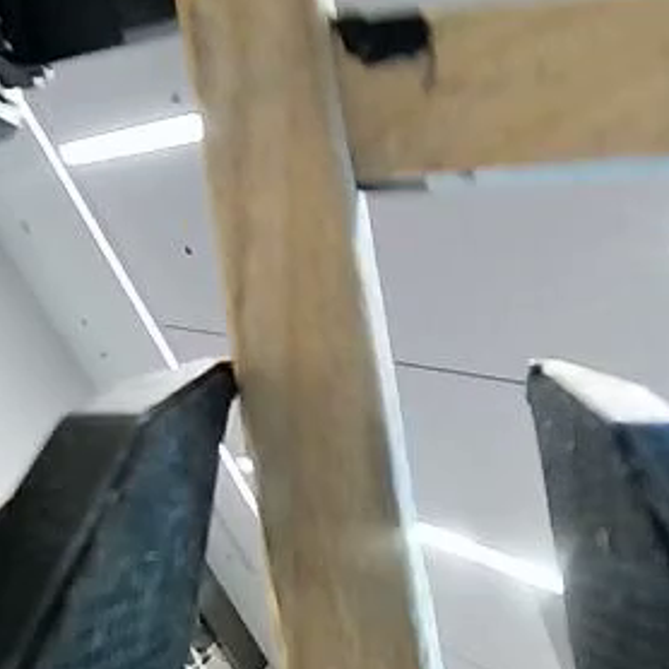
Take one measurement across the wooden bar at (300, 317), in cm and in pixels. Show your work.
Actual span ~ 2.0 cm
Edge pixels: (232, 328), (379, 305)
Apparent span = sqrt((379 - 232)**2 + (328 - 305)**2) = 149 px
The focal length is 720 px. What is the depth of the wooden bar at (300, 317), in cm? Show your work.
Depth = focal length * actual span / apparent span = 720 * 2.0 / 149 = 9.7 cm
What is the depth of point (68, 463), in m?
0.07
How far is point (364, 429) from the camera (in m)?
0.09
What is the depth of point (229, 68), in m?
0.09
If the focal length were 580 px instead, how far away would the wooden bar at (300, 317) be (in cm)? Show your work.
Depth = focal length * actual span / apparent span = 580 * 2.0 / 149 = 7.8 cm
